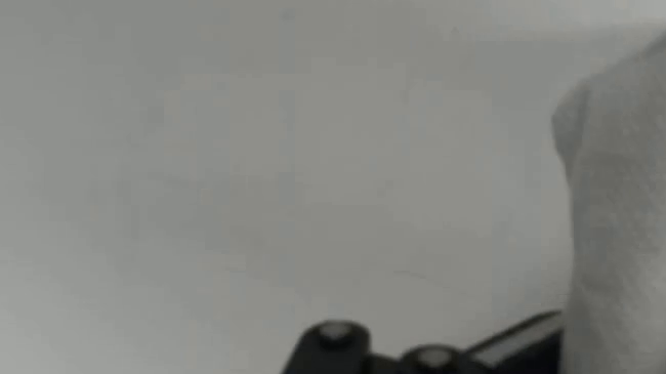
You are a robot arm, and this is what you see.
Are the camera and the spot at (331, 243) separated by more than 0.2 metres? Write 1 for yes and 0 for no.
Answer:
1
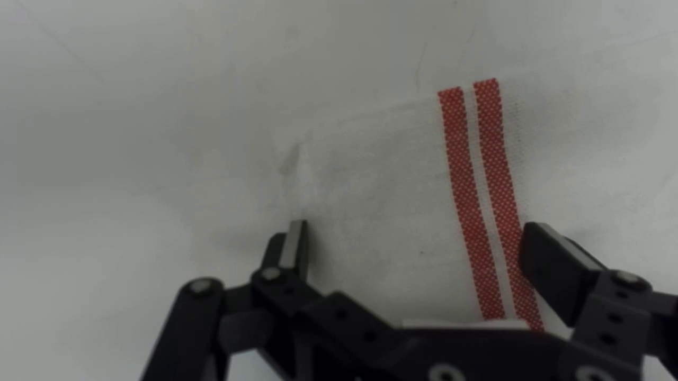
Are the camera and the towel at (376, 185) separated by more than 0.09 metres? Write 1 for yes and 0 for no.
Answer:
1
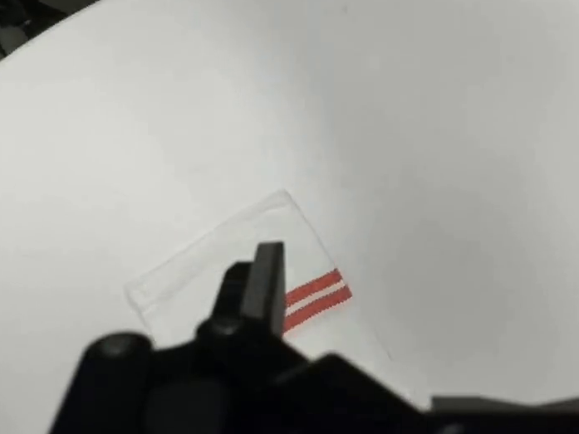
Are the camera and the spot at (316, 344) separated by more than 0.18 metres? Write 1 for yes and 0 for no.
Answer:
1
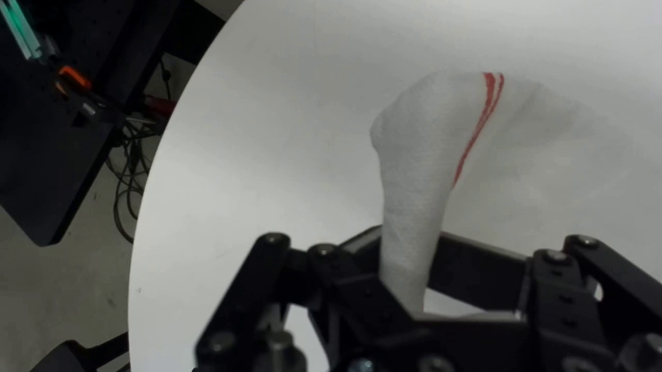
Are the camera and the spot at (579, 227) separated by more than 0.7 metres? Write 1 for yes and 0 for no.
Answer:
0
